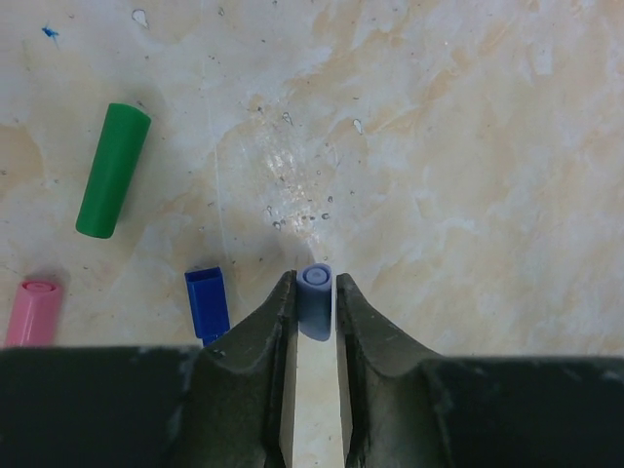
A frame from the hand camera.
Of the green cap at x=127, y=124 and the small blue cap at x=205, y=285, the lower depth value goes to the green cap.
